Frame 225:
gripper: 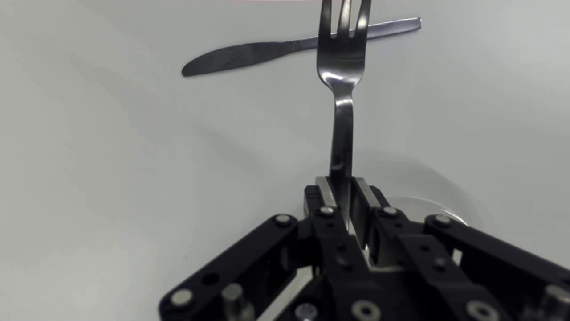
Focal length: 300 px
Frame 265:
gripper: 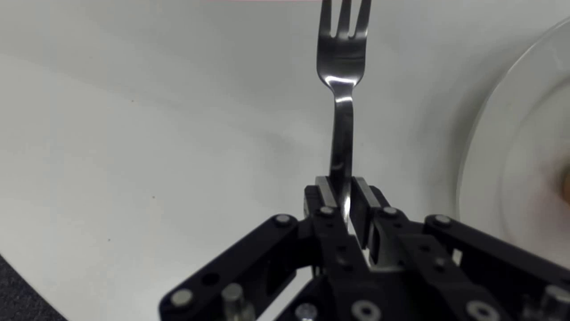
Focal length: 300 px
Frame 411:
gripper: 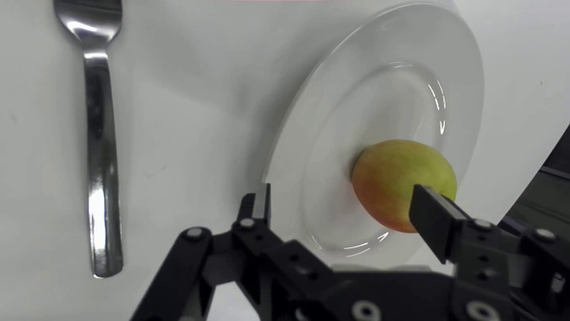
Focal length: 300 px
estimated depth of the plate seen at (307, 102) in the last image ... 20.1cm
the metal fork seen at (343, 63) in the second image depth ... 16.5cm
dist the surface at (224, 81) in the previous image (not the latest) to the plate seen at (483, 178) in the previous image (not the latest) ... 21.0cm
